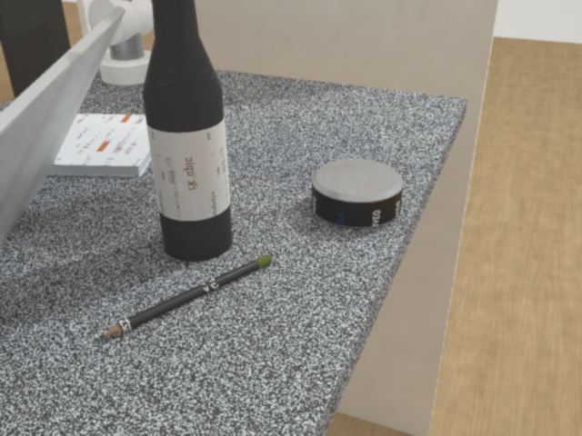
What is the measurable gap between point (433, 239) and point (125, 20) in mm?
661

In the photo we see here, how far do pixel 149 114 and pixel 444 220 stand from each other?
0.770 metres

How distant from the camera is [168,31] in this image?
16.33 inches

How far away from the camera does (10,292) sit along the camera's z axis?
0.463 m

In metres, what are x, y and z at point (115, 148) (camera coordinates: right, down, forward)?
(-0.196, -0.078, 0.668)

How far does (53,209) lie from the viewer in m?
0.575

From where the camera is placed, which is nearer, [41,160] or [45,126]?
[45,126]

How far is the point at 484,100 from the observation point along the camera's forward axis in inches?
133.39

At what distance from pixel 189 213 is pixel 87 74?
0.156 metres

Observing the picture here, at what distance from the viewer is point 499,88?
3565mm

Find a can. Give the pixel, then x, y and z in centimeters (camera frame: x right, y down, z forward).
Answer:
[356,193], at (5.8, -2.1, 52.3)

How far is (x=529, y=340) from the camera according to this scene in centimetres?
167.5

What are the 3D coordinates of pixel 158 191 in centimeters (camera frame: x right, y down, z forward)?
(-10.5, -2.1, 47.5)

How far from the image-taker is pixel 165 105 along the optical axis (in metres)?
0.428

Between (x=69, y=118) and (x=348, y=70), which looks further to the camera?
(x=348, y=70)

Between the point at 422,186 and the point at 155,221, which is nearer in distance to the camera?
the point at 155,221

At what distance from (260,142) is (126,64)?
29.8cm

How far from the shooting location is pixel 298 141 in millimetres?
713
